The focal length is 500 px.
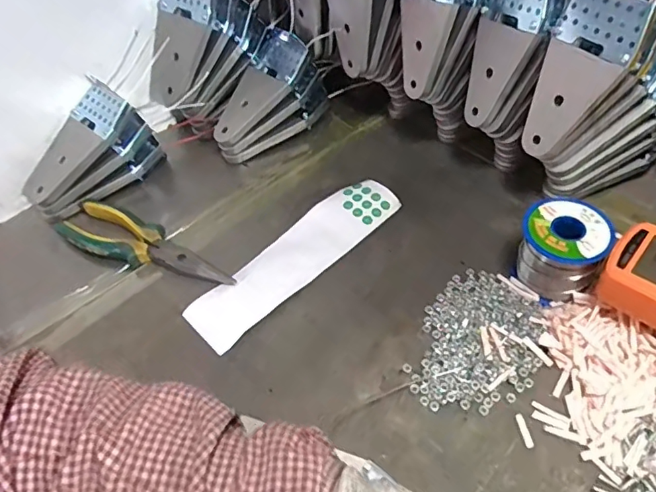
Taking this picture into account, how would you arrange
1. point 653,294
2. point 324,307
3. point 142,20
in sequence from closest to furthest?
point 653,294
point 324,307
point 142,20

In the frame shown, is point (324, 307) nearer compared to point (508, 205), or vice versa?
point (324, 307)

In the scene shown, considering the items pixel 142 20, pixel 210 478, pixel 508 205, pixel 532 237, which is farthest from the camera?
pixel 142 20

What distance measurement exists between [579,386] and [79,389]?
32.2 centimetres

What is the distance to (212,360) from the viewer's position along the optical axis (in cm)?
41.0

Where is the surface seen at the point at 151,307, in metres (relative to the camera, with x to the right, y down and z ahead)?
(-0.155, 0.053, 0.451)

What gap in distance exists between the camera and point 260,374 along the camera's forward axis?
39.6cm

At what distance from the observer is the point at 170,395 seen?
0.867ft

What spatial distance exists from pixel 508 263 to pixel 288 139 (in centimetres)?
28.4

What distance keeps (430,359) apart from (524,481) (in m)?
0.10

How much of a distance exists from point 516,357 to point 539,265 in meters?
0.08

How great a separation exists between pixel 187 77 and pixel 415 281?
0.32 meters

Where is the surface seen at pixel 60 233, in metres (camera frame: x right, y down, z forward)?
(-0.258, -0.013, 0.494)

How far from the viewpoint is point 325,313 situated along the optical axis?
0.42m

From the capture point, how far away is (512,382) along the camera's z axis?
371mm

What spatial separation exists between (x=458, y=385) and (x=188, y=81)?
1.330 feet

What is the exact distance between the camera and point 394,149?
0.55 m

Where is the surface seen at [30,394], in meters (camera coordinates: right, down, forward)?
(-0.139, 0.069, 0.243)

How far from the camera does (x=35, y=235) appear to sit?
1.697ft

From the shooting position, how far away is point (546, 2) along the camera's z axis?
38.9cm

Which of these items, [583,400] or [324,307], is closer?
[583,400]

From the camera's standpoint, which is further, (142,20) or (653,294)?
(142,20)

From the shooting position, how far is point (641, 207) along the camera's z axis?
1.525 feet
